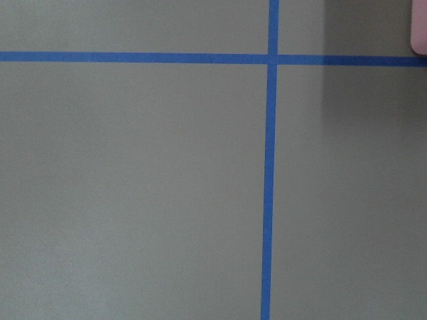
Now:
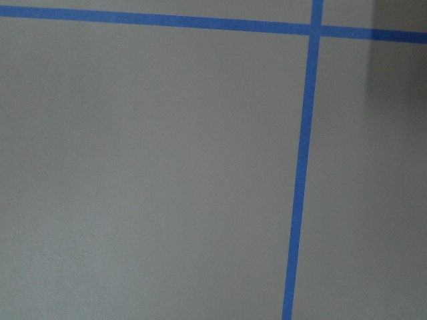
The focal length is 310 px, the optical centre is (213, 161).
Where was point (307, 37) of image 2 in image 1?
[266, 65]
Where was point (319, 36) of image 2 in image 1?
[276, 64]
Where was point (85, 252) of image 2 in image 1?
[72, 274]
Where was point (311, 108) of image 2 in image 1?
[274, 129]
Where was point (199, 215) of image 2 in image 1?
[178, 233]
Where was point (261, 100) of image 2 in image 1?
[228, 124]
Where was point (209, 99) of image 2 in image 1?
[180, 125]
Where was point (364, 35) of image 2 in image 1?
[316, 60]
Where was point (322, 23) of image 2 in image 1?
[278, 53]
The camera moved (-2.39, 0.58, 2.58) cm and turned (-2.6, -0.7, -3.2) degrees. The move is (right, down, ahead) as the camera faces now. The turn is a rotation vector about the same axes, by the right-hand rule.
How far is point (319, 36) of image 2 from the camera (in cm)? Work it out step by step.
Match in image 1: (276, 64)
Lens distortion: small
Without the rotation = (276, 64) rotated by (2.6, 0.7, 3.2) degrees = (287, 52)
Shift in x = 287 - 319 = -32 px
Pixels from centre = 287 - 213 = 74 px
Depth = (focal length · move right - pixels from centre · move ahead) / shift = (310 · (-2.39) - 74 · 2.58) / (-32) = (-740.9 - 190.92) / (-32) = -931.82 / (-32) = 29.1 cm
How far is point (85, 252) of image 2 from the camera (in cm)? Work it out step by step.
Match in image 1: (72, 274)
Lens distortion: small
Without the rotation = (72, 274) rotated by (2.6, 0.7, 3.2) degrees = (73, 250)
Shift in x = 73 - 85 = -12 px
Pixels from centre = 73 - 213 = -140 px
Depth = (focal length · move right - pixels from centre · move ahead) / shift = (310 · (-2.39) - (-140) · 2.58) / (-12) = (-740.9 - (-361.2)) / (-12) = -379.7 / (-12) = 31.6 cm
